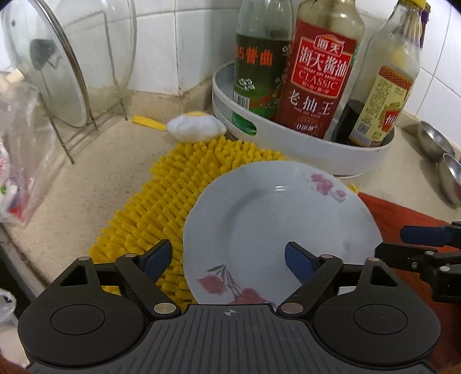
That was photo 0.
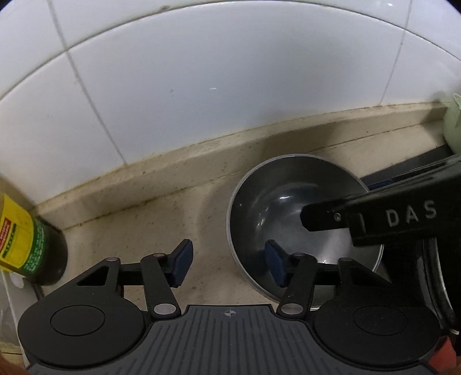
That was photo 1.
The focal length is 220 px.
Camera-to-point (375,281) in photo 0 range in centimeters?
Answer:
7.7
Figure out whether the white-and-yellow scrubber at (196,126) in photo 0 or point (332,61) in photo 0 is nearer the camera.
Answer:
point (332,61) in photo 0
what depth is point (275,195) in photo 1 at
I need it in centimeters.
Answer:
15.3
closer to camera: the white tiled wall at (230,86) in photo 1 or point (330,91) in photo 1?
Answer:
white tiled wall at (230,86) in photo 1
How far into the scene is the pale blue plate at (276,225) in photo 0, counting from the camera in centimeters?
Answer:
17.8
